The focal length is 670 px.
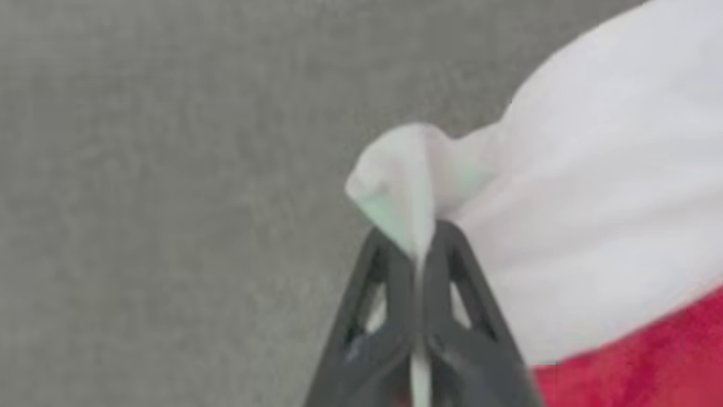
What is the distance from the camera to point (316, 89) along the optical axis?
0.712ft

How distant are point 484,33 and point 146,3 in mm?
113

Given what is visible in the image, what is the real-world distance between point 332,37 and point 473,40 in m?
0.046

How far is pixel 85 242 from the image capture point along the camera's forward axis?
0.221 metres

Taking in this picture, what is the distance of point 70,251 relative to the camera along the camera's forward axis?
22.2cm

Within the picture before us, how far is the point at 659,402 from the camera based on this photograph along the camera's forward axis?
196 mm

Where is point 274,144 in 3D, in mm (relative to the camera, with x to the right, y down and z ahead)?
(-28, -19, 217)

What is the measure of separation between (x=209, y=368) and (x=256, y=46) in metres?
0.103

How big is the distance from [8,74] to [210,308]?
104mm

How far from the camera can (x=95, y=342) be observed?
22.0 centimetres

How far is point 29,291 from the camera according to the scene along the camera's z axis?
222 millimetres

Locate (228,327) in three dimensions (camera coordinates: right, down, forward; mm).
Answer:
(-41, 38, 216)

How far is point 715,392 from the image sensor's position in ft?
0.641

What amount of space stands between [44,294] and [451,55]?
150mm

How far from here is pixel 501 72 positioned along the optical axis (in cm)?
21.2

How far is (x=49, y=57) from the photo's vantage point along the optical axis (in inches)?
8.90

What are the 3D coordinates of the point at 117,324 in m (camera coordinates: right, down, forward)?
(-0.076, 0.037, 0.219)
